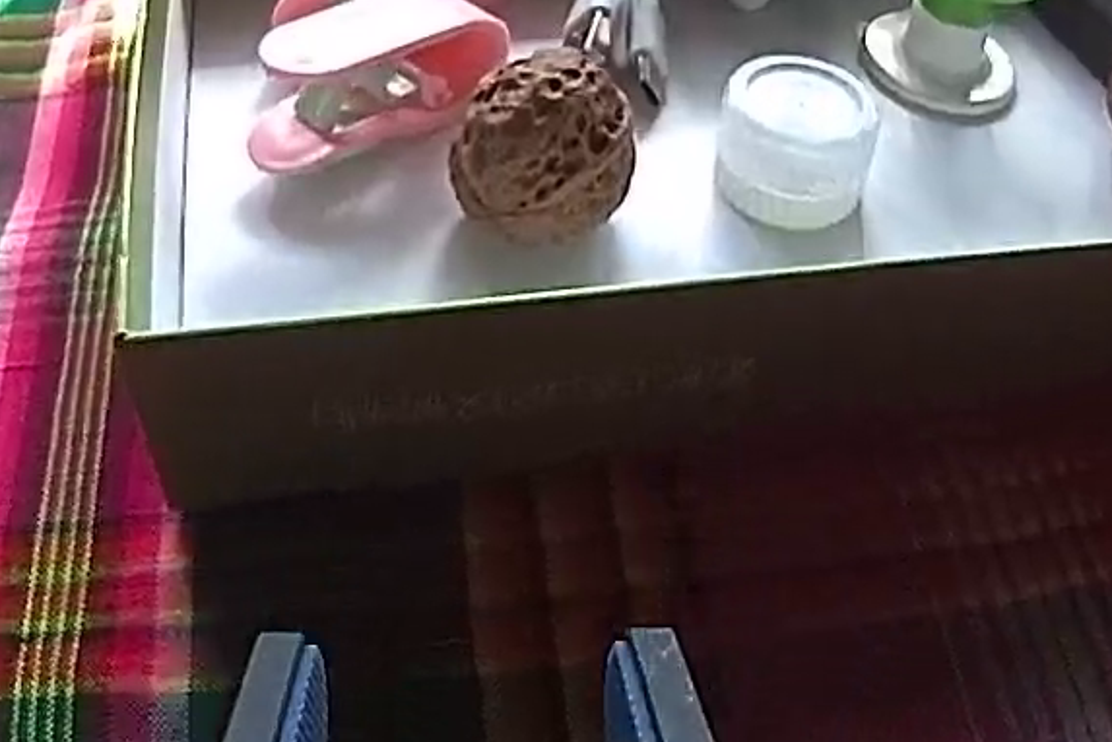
For moving the walnut at x=540, y=160 to the box at x=325, y=327, state the direction in the image: up or down. Answer: Down
Taking the box at x=325, y=327 as reference, does the walnut at x=540, y=160 lie to the right or left of it in the picture? Answer: Right
Does the walnut at x=540, y=160 measure more than 62 mm in width? Write 1 for yes and 0 for no. Answer: 0
